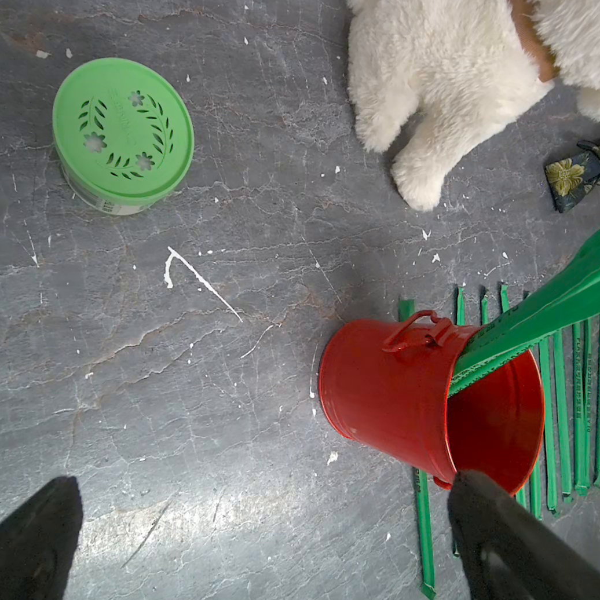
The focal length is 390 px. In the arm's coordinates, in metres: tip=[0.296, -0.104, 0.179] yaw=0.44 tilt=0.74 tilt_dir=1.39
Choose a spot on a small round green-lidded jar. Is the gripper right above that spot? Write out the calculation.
Small round green-lidded jar: pixel (123, 131)
Going straight down, the gripper lands at: (142, 399)
Offset right in the picture: about -0.023 m
Offset up in the picture: about 0.132 m
Picture right, in the arm's axes = (cos(yaw), sin(yaw)) = (cos(0.44), sin(0.44)) = (0.905, 0.426)
Picture up, in the arm's axes = (-sin(yaw), cos(yaw)) = (-0.426, 0.905)
Move = offset right * picture right + offset up * picture up = -0.023 * (0.905, 0.426) + 0.132 * (-0.426, 0.905) = (-0.077, 0.110) m
New position = tip + move = (0.296, -0.104) + (-0.077, 0.110) = (0.219, 0.006) m
Distance to move = sqrt((-0.077)^2 + 0.110^2) = 0.134 m
Lined up (within 0.02 m)? 0.134 >= 0.02, so no
